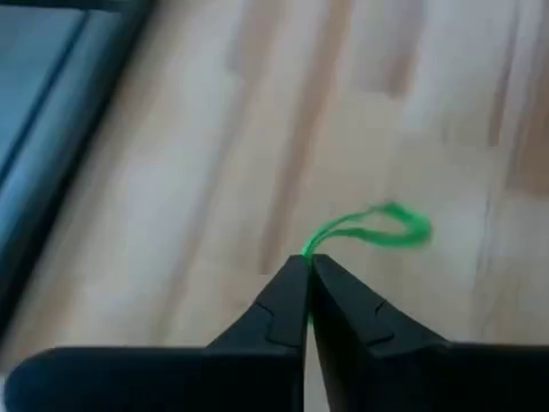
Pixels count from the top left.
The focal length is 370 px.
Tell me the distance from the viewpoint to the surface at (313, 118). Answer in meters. 0.208
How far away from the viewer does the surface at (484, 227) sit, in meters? 0.166
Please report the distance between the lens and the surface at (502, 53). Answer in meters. 0.191
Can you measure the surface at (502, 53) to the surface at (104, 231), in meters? 0.241
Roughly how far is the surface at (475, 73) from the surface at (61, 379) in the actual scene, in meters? 0.218
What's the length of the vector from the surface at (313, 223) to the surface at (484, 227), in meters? 0.078
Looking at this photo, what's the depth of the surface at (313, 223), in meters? 0.188
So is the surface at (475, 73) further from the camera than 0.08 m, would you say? Yes.
